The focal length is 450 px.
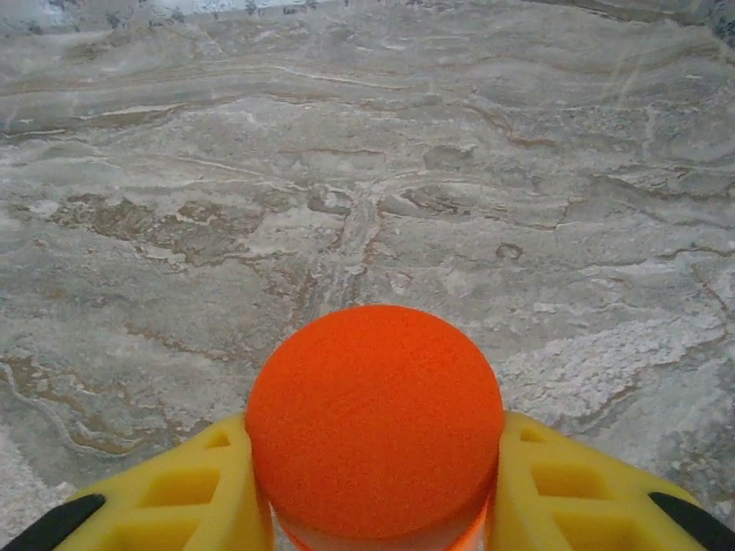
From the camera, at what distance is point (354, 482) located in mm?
77

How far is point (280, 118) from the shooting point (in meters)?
0.302

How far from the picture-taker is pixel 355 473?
78 millimetres

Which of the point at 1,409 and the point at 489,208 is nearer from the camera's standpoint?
the point at 1,409

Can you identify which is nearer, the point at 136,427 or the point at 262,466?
the point at 262,466

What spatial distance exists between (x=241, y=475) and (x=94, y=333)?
0.591ft

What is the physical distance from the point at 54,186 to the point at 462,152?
252mm

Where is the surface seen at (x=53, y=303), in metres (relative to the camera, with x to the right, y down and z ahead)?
(-0.161, 0.014, 0.226)

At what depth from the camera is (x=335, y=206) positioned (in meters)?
0.260

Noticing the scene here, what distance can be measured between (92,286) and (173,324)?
0.053 m

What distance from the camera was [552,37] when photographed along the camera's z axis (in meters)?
0.355

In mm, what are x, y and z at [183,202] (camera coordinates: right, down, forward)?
(-109, -43, 262)

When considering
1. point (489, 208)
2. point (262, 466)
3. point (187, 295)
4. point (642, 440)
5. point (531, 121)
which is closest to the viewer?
point (262, 466)

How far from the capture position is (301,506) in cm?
7.6

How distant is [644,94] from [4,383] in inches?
16.52

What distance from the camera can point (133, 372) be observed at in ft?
0.676

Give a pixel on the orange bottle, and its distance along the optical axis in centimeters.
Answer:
(373, 419), 8.4 centimeters

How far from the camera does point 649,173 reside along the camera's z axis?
0.273 meters
